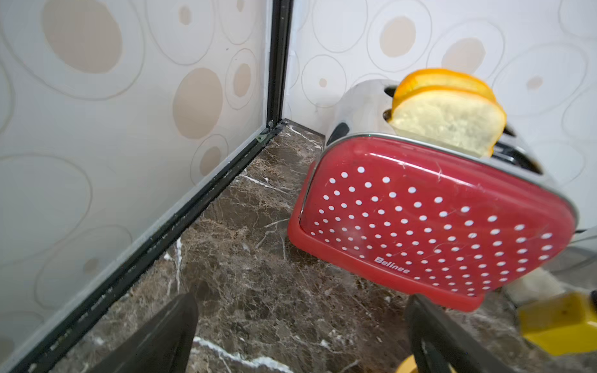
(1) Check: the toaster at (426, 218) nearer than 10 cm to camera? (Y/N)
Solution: N
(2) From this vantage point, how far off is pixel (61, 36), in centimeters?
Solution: Approx. 17.3 cm
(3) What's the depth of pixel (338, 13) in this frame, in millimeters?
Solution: Approx. 389 mm
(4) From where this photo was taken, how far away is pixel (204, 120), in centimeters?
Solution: Approx. 36.4 cm
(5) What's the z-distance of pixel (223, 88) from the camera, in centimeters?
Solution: Approx. 37.7 cm
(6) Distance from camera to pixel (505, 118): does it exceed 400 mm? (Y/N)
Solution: N
